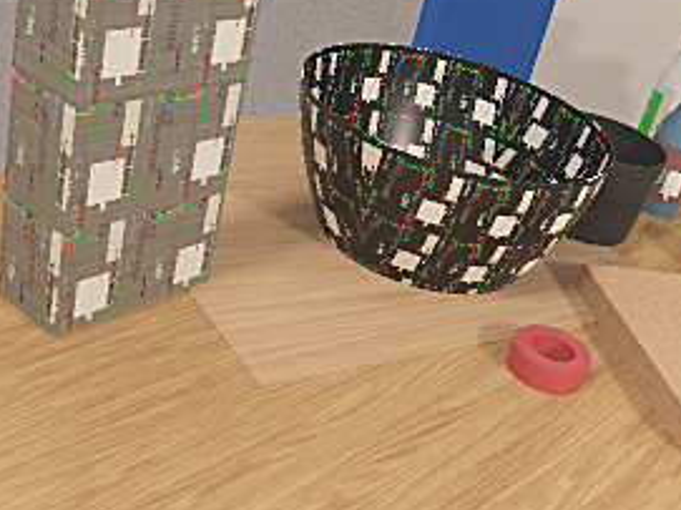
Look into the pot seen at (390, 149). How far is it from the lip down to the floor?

about 11.0 centimetres

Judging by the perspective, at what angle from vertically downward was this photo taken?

about 61 degrees

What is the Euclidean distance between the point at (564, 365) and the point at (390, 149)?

about 18.3 centimetres

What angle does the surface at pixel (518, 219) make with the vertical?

about 13 degrees

